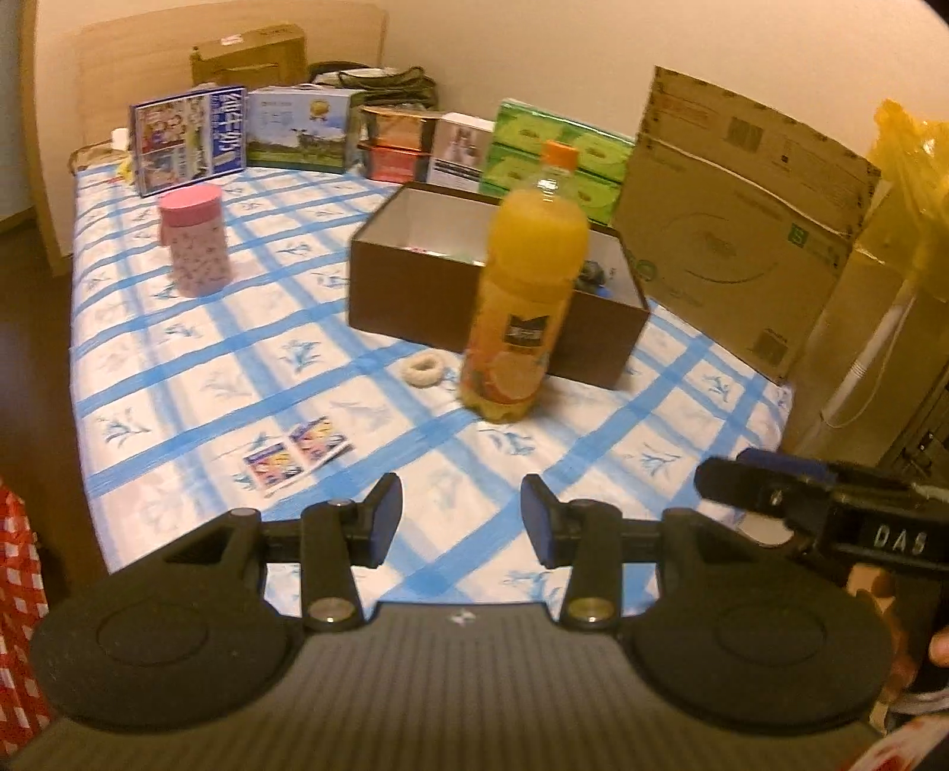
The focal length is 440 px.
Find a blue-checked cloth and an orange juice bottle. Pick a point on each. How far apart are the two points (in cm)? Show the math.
Blue-checked cloth: pixel (179, 384), depth ≈ 41.1 cm
Orange juice bottle: pixel (538, 233), depth ≈ 34.3 cm
Gap in the image plane ≈ 39.0 cm
Depth gap = 41.1 - 34.3 = 6.8 cm
Distance = √(gap in the image plane² + depth gap²) = √(39.0² + 6.8²) = 39.6 cm
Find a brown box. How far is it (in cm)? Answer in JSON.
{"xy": [261, 57], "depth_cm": 117.0}
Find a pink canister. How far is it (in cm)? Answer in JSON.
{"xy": [193, 215], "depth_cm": 45.8}
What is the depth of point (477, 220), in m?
0.667
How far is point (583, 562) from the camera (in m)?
0.076
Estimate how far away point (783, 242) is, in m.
0.513
